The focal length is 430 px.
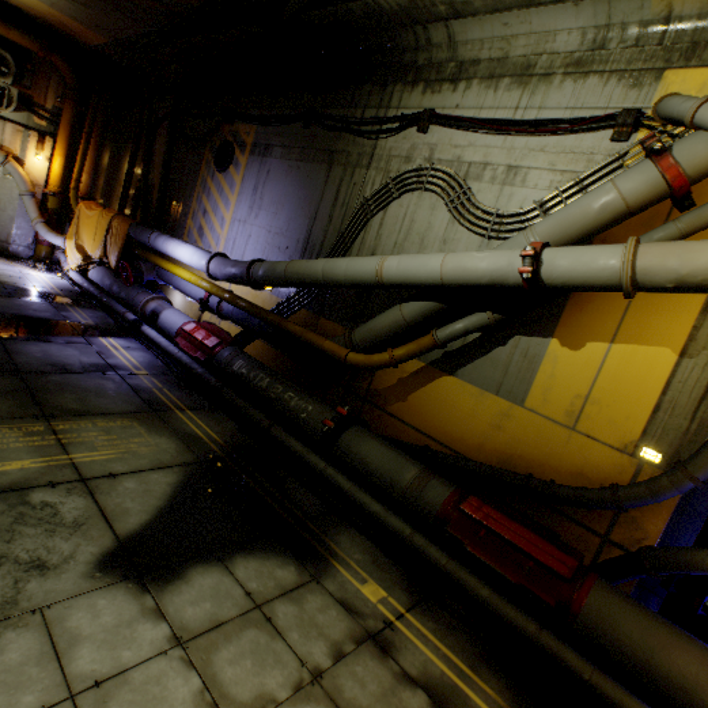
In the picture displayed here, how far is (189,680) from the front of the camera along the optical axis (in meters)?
3.05

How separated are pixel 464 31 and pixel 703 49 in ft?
10.5

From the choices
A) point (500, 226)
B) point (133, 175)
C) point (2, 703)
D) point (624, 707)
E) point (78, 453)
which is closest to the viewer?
point (2, 703)

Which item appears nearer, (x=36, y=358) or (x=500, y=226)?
(x=500, y=226)

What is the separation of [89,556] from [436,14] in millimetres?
8470

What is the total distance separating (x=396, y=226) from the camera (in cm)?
767

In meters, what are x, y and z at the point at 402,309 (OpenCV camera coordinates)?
(0.72, -0.69, 6.64)

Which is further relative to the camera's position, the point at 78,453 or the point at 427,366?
the point at 427,366

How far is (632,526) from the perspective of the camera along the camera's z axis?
17.9 feet

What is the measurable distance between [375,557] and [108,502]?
3003 mm

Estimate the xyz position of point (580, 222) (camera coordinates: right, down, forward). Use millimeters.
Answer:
(2635, -1558, 5256)

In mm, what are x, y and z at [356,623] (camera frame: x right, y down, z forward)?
(8, 2467, 4113)

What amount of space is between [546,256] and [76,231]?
14011 millimetres

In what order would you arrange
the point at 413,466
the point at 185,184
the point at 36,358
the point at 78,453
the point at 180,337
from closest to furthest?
the point at 78,453
the point at 413,466
the point at 36,358
the point at 180,337
the point at 185,184

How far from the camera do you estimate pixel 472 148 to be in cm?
688

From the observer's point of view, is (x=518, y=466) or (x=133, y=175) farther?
(x=133, y=175)

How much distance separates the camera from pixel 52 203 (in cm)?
1366

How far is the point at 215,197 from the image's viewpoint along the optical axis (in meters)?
11.2

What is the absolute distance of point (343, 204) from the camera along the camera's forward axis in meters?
8.44

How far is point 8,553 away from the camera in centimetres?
342

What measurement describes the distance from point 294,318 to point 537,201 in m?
4.99

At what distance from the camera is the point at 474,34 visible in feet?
22.2

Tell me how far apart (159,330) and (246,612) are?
7.89 meters
